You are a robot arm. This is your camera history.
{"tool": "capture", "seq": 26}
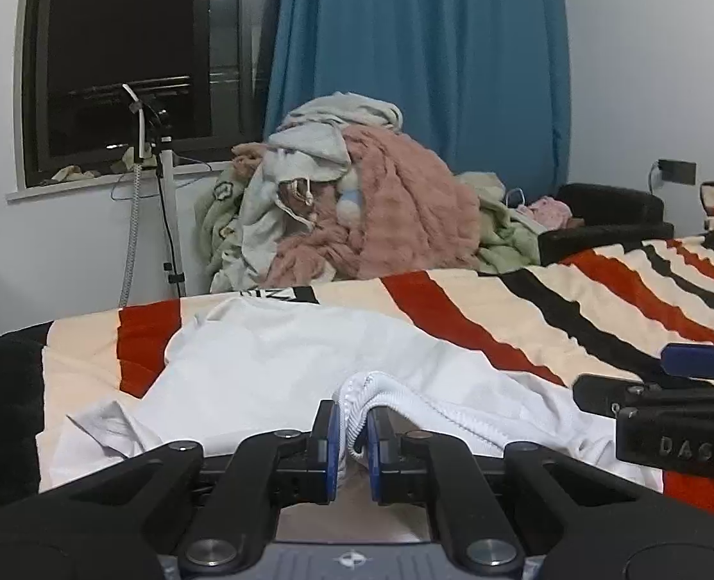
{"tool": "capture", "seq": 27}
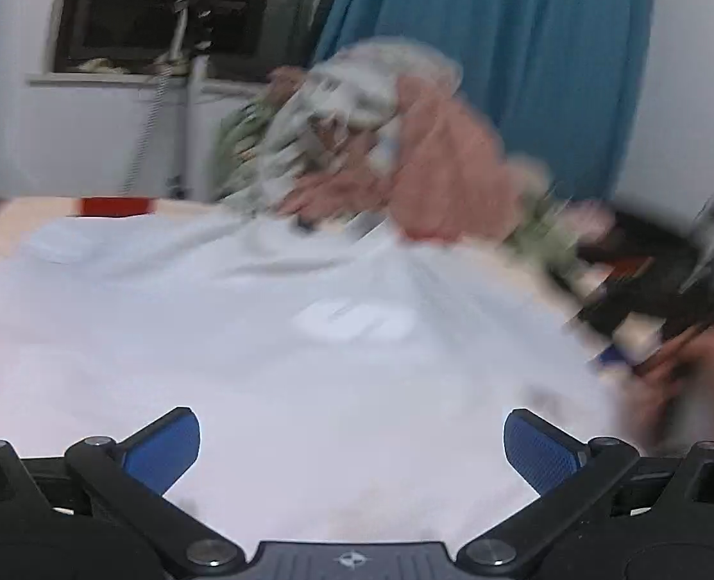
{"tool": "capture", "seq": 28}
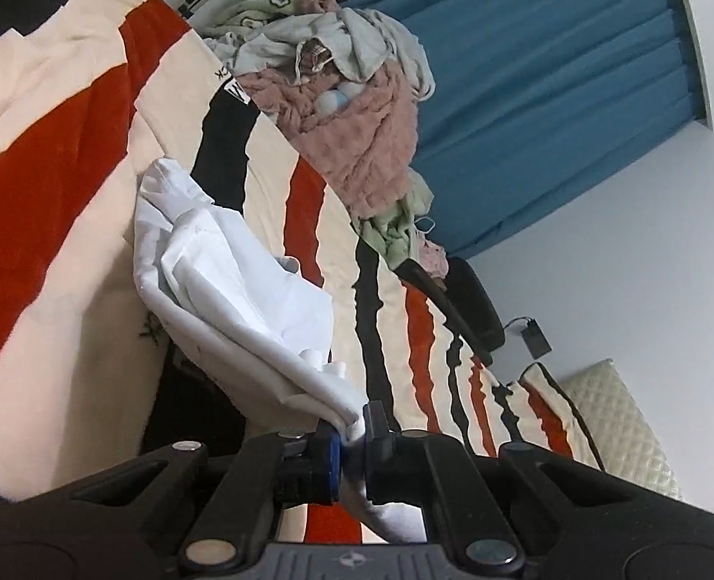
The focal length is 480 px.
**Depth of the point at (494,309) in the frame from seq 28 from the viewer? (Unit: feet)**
Roughly 7.3 ft

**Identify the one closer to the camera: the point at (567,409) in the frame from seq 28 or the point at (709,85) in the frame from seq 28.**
The point at (567,409) in the frame from seq 28

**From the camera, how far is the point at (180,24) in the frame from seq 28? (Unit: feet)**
Roughly 2.2 ft

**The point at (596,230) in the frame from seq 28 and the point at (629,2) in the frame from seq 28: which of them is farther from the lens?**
The point at (596,230) in the frame from seq 28

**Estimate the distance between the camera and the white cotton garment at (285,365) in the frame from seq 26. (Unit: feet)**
Roughly 1.7 ft

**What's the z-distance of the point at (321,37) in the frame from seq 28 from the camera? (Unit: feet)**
Roughly 4.3 ft

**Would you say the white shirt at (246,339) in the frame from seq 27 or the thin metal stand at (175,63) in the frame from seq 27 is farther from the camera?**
The thin metal stand

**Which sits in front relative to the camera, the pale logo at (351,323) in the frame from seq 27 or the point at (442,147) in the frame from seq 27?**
The pale logo at (351,323) in the frame from seq 27

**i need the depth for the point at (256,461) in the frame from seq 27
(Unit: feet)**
Roughly 0.7 ft

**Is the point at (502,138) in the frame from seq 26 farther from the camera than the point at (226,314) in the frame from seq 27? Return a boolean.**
True

